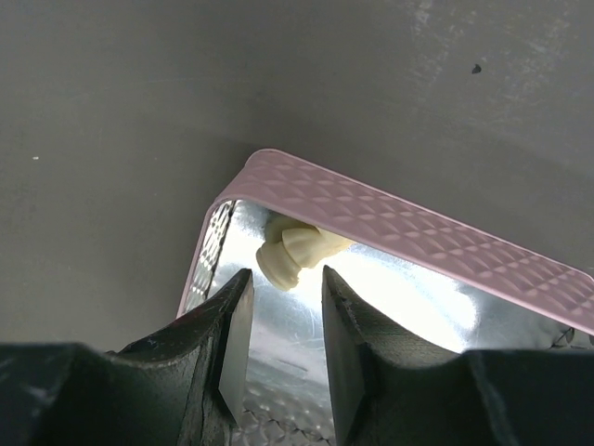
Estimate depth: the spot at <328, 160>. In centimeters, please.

15.7 cm

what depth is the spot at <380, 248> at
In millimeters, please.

115 mm

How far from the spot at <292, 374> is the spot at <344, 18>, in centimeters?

18.6 cm

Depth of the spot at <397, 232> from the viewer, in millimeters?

126 mm

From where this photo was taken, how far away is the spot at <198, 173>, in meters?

0.169 m

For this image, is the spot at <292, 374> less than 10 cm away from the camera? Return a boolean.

False

